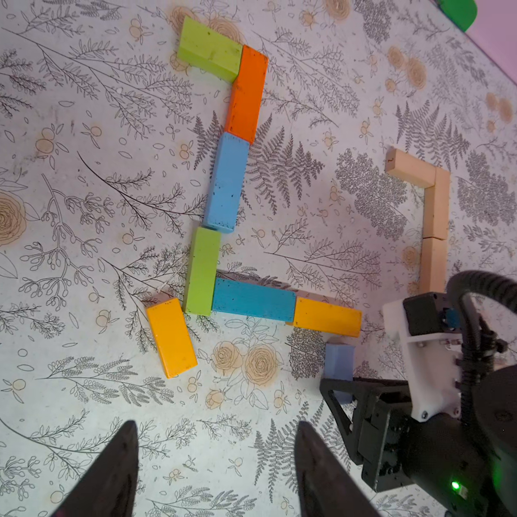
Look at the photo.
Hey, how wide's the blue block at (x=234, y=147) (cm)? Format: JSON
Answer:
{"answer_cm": 3.1}
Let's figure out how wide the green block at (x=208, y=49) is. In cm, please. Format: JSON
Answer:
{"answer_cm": 3.5}
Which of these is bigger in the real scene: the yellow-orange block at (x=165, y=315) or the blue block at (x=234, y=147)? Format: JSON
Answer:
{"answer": "blue block"}
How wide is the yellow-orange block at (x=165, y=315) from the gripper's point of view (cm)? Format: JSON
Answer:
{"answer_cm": 2.8}
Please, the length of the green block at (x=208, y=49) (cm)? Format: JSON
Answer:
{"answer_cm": 6.0}
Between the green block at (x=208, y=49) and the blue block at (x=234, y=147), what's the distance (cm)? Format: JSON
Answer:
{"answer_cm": 8.9}
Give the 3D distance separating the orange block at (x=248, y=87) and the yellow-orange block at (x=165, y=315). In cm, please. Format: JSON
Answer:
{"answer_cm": 22.2}
